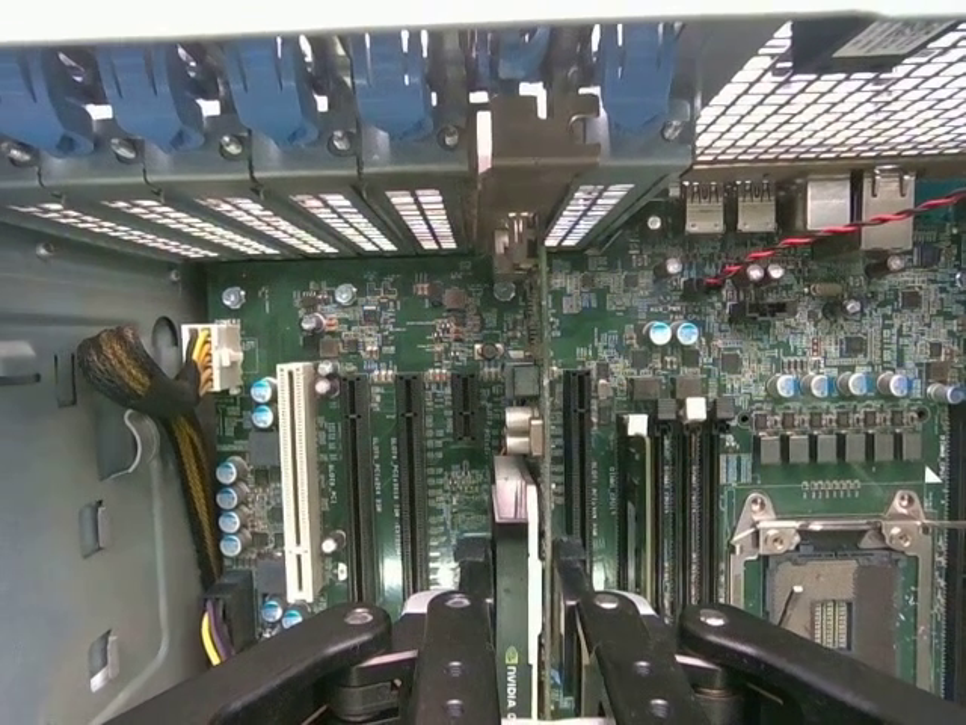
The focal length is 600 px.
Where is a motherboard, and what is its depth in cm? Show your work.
Pixel: (740, 438)
Endpoints: (219, 480), (953, 433)
Span in the image = √((953 − 219)² + (480 − 433)²) = 736 px
Actual span ≈ 27.3 cm
Distance from the camera = focal length × actual span / span in the image = 600 × 27.3 / 736 = 22.3 cm
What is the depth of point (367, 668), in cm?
9.2
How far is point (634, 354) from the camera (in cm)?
21.9
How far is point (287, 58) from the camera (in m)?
0.095
